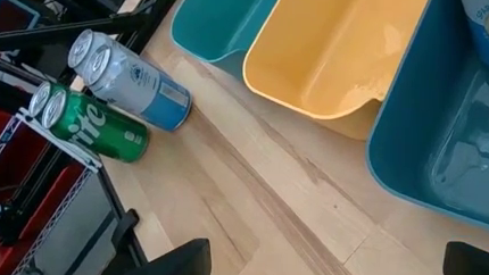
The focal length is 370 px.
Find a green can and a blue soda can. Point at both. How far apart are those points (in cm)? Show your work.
Green can: at (83, 122), depth ~ 45.8 cm
Blue soda can: at (126, 82), depth ~ 42.5 cm
Difference across the image ~ 8.0 cm
Depth difference = 45.8 - 42.5 = 3.3 cm
Straight-line distance = sqrt(difference across the image**2 + depth difference**2) = sqrt(8.0**2 + 3.3**2) = 8.7 cm
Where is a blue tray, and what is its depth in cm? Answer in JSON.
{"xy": [460, 158], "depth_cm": 28.1}
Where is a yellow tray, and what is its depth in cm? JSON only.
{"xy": [329, 47], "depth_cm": 38.5}
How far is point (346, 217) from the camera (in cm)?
32.5
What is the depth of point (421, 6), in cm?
34.2
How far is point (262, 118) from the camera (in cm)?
42.1
